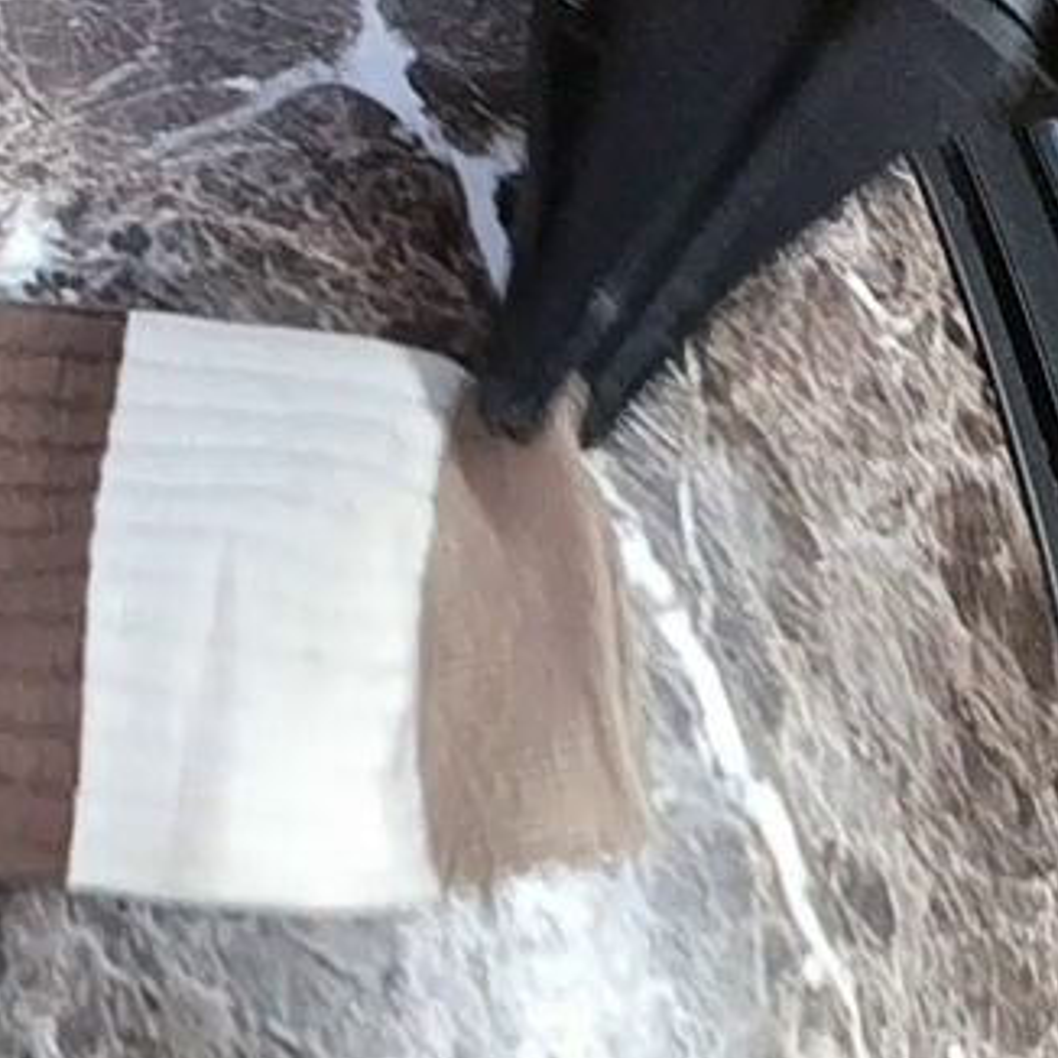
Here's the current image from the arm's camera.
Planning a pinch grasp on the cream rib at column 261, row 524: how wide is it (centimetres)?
about 4.0 centimetres
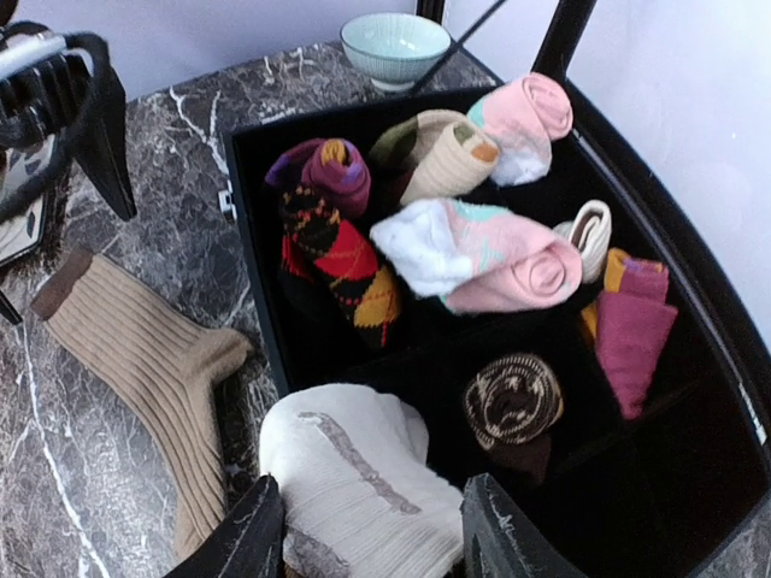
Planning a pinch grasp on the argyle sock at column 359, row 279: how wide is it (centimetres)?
about 3.1 centimetres
